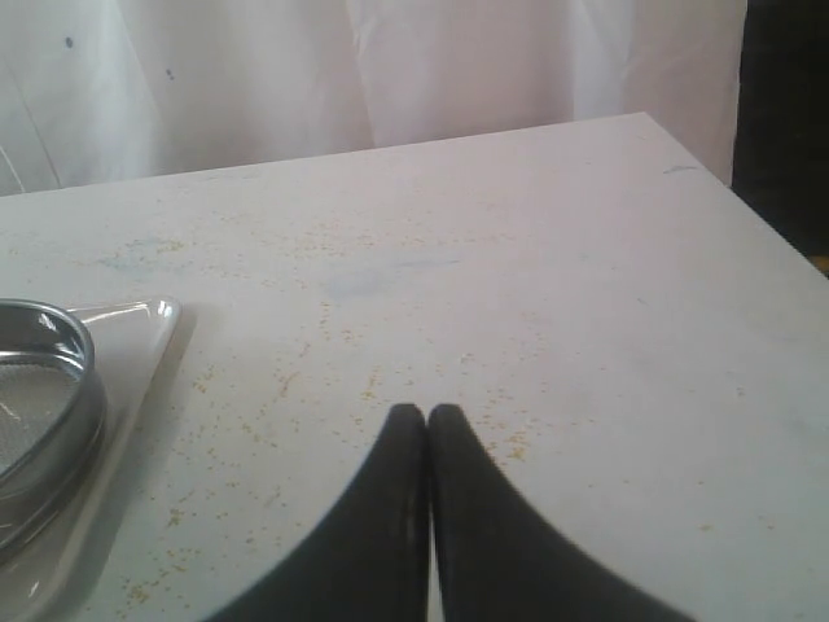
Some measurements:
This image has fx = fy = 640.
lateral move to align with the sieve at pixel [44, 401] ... 22 cm left
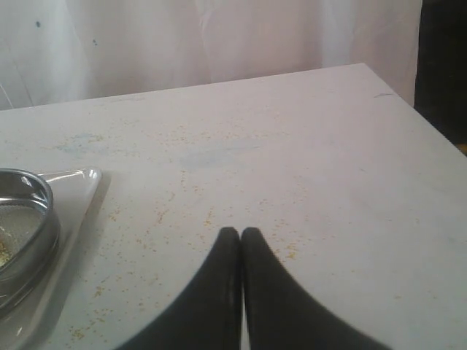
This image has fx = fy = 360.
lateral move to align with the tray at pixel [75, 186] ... 19 cm left
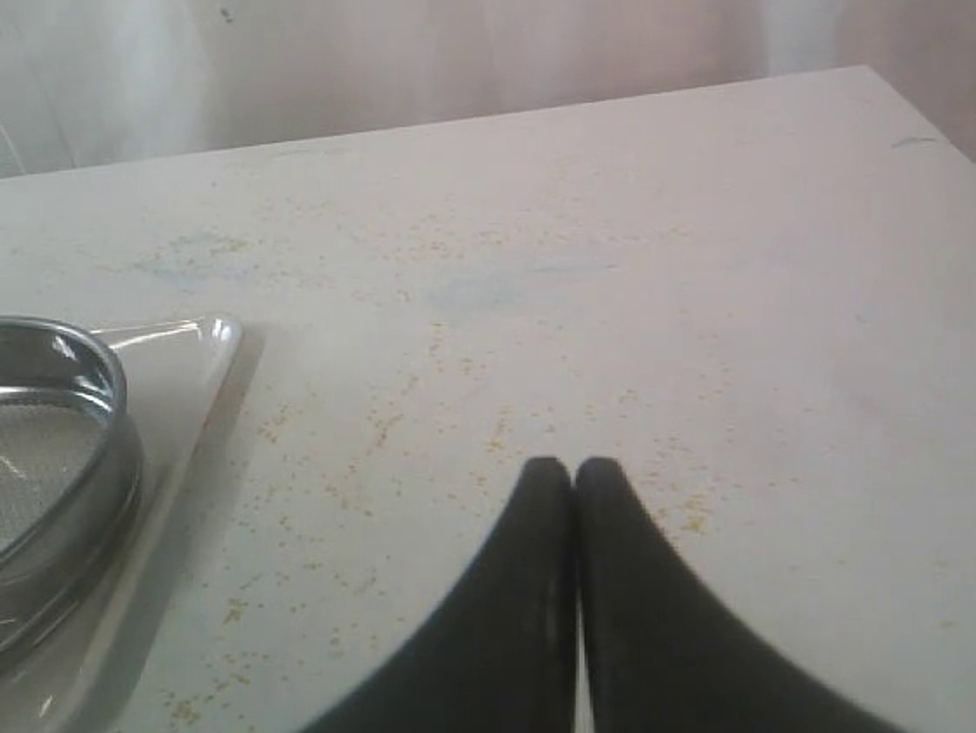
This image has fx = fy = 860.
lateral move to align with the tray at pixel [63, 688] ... 17 cm left
